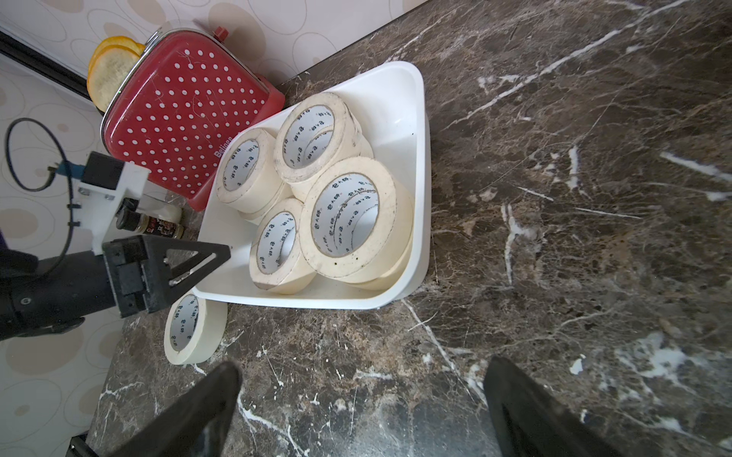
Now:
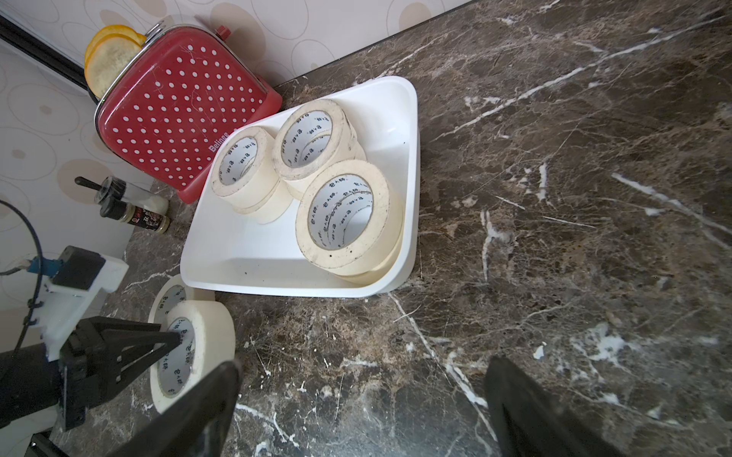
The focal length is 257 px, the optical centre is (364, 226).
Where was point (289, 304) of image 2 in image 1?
[299, 312]
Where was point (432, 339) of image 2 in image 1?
[451, 350]
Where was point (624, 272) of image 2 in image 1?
[682, 270]
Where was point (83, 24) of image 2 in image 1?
[89, 40]
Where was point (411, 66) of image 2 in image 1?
[418, 50]
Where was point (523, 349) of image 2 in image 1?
[557, 363]
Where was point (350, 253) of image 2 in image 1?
[356, 261]
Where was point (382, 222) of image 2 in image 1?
[389, 225]
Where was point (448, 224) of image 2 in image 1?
[465, 221]
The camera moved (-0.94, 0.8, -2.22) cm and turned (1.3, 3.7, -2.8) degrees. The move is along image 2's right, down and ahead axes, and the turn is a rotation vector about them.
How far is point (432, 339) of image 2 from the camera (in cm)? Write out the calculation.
Same point in image 1: (451, 350)
Lens distortion: small, but non-square pixels can throw off triangulation
Depth by eye ≈ 25.8 cm
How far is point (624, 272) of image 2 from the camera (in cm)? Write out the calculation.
Same point in image 1: (682, 270)
Lens distortion: small
Without the rotation = (682, 270) rotated by (-1.3, -3.7, 2.8) degrees = (642, 287)
Disparity in x = 642 - 624 = 18 px
Pixels from centre = 642 - 364 = 278 px
Depth = (focal length * move right - pixels from centre * move ahead) / disparity = (257 * (-0.94) - 278 * (-2.22)) / 18 = (-241.58 - (-617.16)) / 18 = 375.58 / 18 = 20.9 cm
